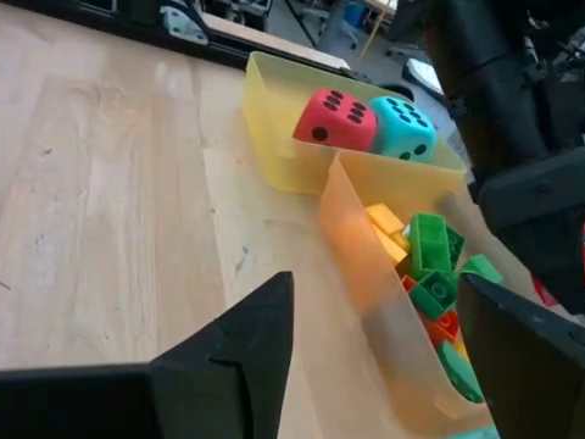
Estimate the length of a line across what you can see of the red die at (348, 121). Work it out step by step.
True size ≈ 7.9 cm
Edges: (302, 112), (375, 127)
Apparent size = √((375 − 302)² + (127 − 112)²) = 75 px
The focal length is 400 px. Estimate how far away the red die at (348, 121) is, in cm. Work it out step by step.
Distance from the camera = focal length × true size ÷ apparent size = 400 × 7.9 ÷ 75 = 42.1 cm
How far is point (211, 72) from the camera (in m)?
0.525
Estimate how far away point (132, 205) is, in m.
0.312
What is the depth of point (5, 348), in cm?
20.9
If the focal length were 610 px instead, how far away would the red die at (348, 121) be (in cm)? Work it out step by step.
Distance from the camera = focal length × true size ÷ apparent size = 610 × 7.9 ÷ 75 = 64.3 cm
